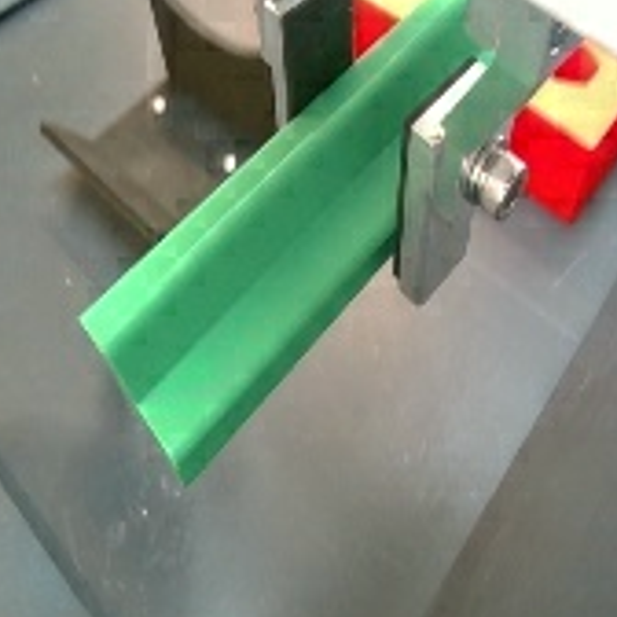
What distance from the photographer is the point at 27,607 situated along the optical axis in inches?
9.93

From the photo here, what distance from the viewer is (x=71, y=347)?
0.344 meters

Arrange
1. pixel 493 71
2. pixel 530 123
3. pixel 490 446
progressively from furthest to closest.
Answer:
pixel 530 123, pixel 490 446, pixel 493 71

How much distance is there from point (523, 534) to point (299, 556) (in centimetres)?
10.5

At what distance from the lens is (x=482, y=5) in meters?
0.104

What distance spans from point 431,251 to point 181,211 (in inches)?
11.05

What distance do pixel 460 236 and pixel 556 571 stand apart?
0.460 ft

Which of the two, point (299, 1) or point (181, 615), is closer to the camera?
point (299, 1)

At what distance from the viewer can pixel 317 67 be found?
13.6 cm

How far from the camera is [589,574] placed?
0.661 ft

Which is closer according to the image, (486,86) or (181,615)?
(486,86)

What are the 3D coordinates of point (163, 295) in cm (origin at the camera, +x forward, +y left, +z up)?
(11.5, 2.8, 0.2)

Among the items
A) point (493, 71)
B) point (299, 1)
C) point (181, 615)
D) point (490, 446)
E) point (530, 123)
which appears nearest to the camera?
point (493, 71)

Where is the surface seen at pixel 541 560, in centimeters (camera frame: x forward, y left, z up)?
(22.2, -9.3, -7.5)

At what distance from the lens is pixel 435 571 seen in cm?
26.7

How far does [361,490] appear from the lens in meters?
0.288

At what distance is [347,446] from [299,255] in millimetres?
182

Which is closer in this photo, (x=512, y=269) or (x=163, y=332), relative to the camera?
(x=163, y=332)

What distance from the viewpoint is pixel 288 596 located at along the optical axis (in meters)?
0.268

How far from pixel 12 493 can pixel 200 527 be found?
0.334 feet

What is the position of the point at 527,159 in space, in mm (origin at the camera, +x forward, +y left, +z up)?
(356, -139, 71)

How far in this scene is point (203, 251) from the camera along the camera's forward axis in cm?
11.8

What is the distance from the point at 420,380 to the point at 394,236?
0.628ft
